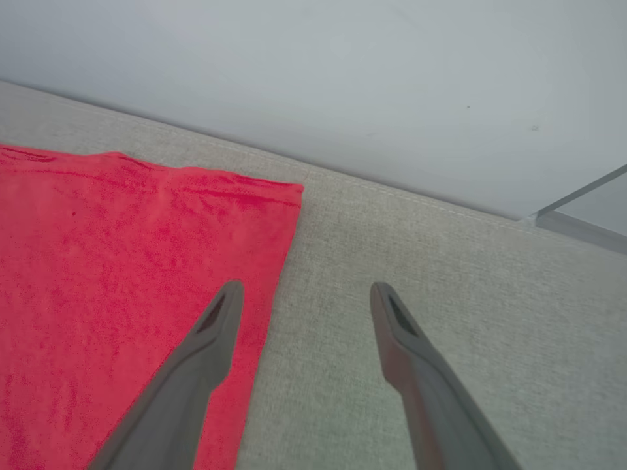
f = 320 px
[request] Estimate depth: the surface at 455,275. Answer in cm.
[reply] Roughly 21.3 cm.
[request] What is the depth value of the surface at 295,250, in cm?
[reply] Roughly 20.3 cm.
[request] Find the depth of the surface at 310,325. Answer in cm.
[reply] Roughly 18.6 cm.
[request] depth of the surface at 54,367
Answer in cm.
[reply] Roughly 16.3 cm.
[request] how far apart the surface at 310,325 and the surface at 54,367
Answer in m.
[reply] Roughly 0.139 m.
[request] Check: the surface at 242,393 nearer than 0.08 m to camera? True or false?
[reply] False.
